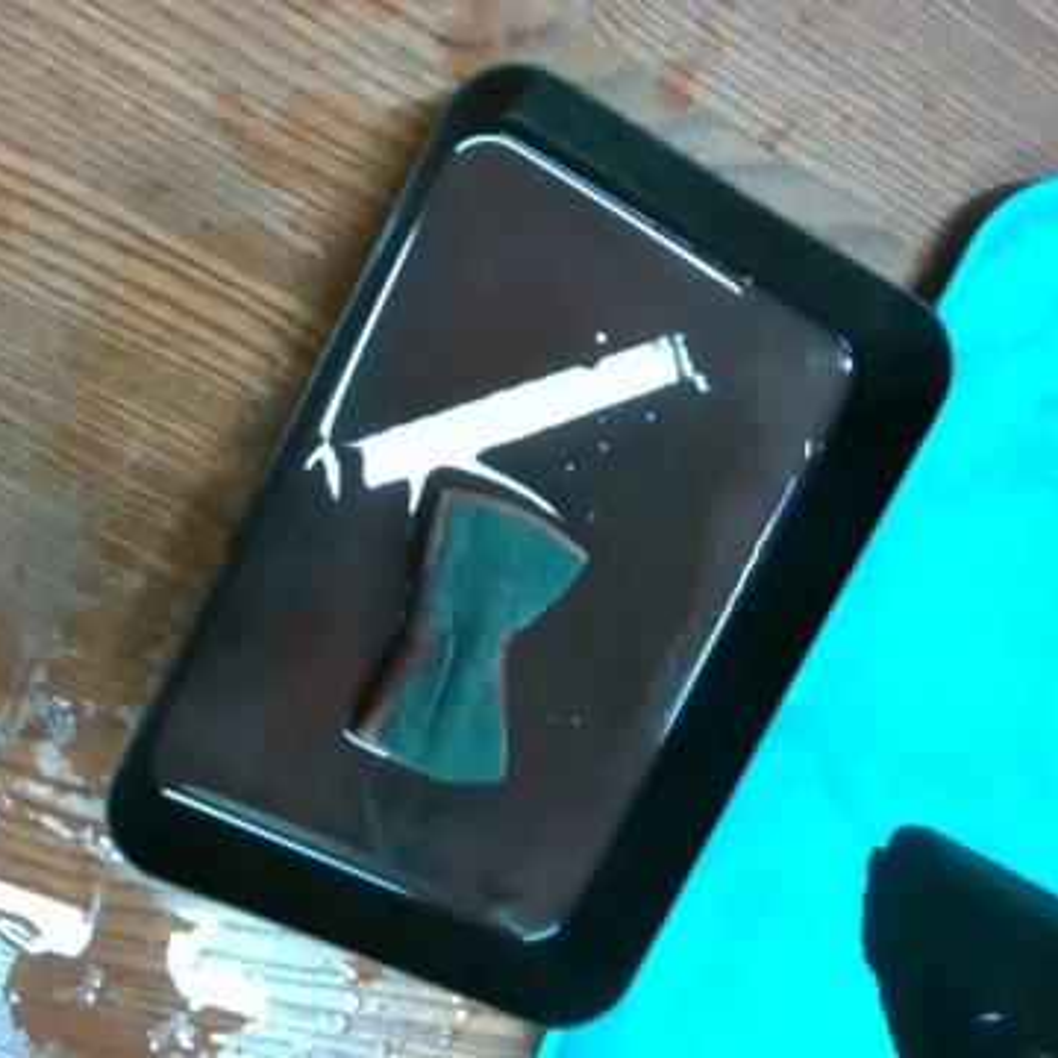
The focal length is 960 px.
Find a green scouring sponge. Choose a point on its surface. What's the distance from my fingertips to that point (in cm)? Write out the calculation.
Where the fingertips would meet: pixel (400, 869), depth ≈ 9.5 cm
Green scouring sponge: pixel (501, 568), depth ≈ 30.8 cm
Forward = object depth - fingertip depth = 30.8 - 9.5 = 21.3 cm
Right of the fingertips ≈ 3.0 cm
Down from the fingertips ≈ -2.2 cm
Total distance = √(forward² + right² + down²) = √(21.3² + 3.0² + (-2.2)²) = 21.6 cm
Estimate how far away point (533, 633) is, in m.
0.341
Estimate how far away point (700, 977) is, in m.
0.372
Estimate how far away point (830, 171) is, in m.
0.337
